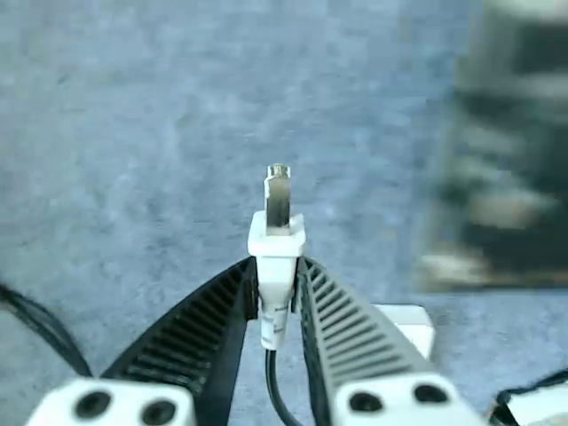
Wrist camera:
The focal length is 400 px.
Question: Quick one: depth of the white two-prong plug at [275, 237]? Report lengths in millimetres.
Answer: 112

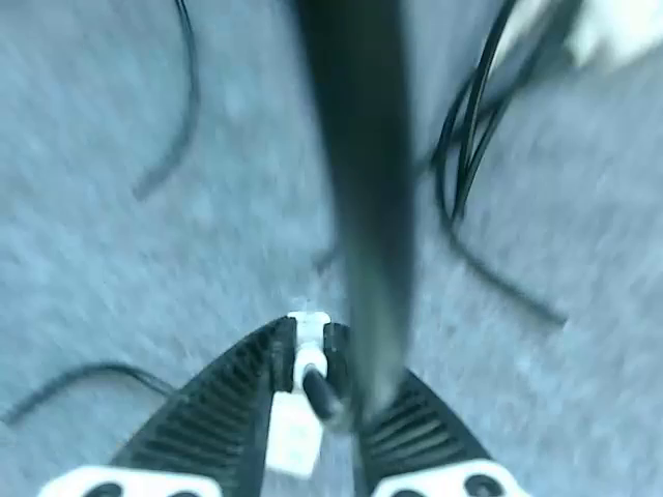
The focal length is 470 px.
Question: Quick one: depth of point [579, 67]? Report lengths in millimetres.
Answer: 188

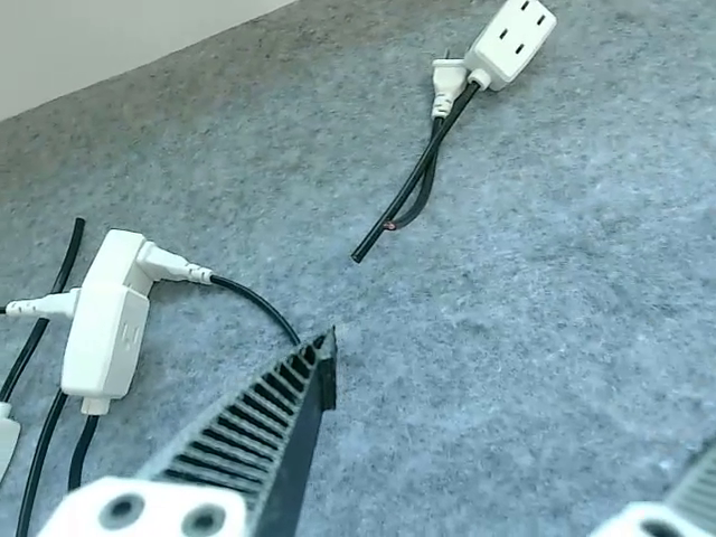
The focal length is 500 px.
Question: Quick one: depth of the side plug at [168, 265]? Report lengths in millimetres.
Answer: 260

